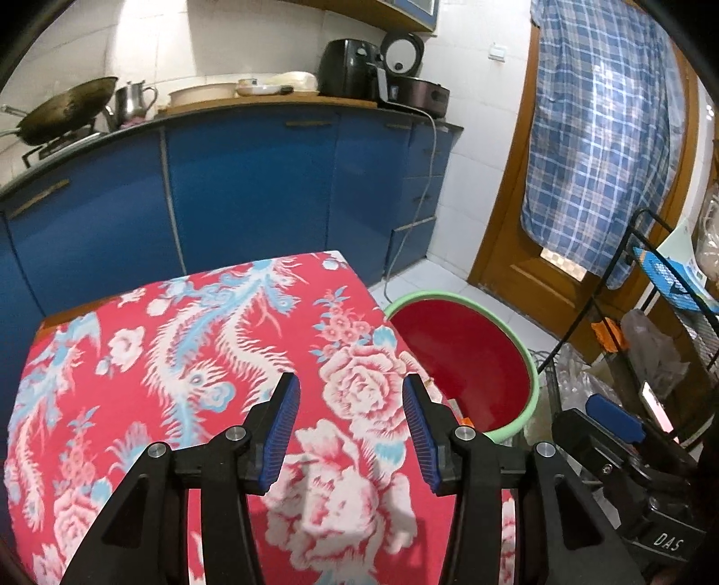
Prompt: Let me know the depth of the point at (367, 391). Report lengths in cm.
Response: 26.3

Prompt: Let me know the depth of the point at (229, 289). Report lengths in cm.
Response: 35.6

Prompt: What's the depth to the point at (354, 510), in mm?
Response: 176

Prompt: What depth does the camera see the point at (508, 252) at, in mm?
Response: 1200

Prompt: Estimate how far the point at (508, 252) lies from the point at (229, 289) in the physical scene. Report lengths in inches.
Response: 50.6

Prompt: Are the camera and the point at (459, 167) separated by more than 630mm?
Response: Yes

